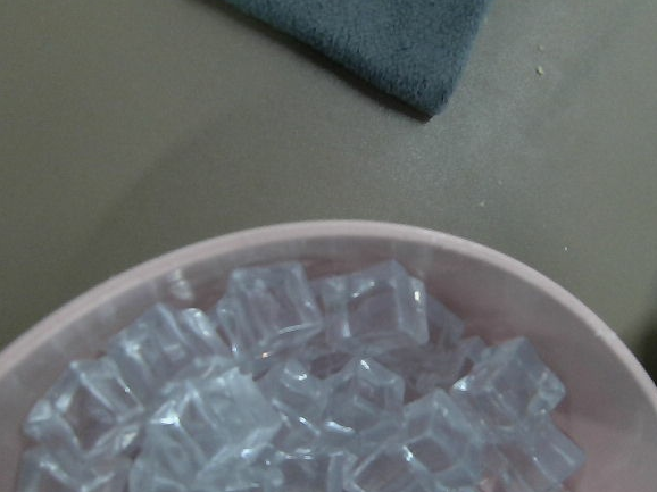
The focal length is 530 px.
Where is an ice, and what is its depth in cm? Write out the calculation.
Position in the image: (377, 324)
Edge pixels: (327, 319), (426, 298)
Size in the image = sqrt((426 - 327)**2 + (319 - 298)**2) = 101 px
True size ~ 3.5 cm
Depth = focal length * true size / size in the image = 530 * 3.5 / 101 = 18.4 cm
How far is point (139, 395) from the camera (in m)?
0.150
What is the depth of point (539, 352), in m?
0.198
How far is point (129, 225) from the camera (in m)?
0.197
